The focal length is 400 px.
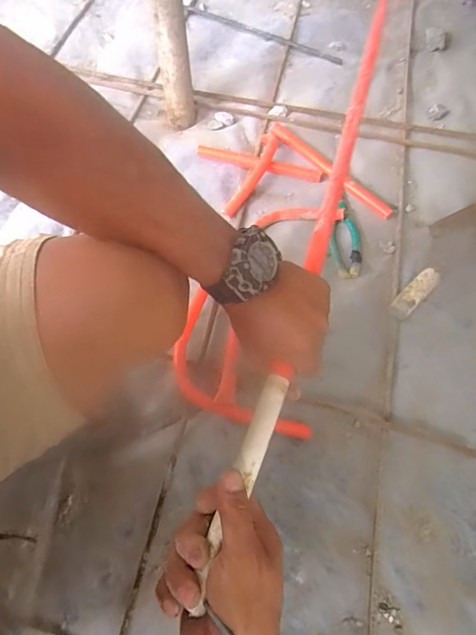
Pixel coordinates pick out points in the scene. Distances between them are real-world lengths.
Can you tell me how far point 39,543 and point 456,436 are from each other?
59.2 cm

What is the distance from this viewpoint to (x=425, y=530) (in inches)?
21.33

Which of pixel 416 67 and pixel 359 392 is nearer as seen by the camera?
pixel 359 392

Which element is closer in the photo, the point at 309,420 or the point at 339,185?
the point at 339,185

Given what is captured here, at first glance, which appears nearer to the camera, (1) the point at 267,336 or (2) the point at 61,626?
(1) the point at 267,336

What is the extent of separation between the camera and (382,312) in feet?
2.161

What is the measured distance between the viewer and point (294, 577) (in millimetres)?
516

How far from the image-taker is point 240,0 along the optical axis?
3.736 ft

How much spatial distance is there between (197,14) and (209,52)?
16.1 centimetres

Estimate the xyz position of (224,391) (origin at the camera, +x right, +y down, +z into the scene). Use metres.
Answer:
(-0.020, 0.108, 0.587)

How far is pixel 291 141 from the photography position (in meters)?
0.850

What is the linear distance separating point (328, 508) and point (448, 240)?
533mm

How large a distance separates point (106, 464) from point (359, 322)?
0.445 meters

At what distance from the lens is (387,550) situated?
53.2cm

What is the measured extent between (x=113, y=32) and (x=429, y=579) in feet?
4.424

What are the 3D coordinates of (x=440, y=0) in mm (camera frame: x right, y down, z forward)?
(551, -860, 1100)

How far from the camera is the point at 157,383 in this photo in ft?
2.089

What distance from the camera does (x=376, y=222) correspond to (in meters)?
0.758

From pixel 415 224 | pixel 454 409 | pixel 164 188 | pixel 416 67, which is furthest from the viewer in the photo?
pixel 416 67

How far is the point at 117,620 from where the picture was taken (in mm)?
503

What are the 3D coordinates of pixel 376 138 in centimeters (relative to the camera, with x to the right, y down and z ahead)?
(29.3, -37.9, 85.8)

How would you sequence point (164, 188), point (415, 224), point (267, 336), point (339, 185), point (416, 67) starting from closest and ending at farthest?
1. point (164, 188)
2. point (267, 336)
3. point (339, 185)
4. point (415, 224)
5. point (416, 67)

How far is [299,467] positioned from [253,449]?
270 mm
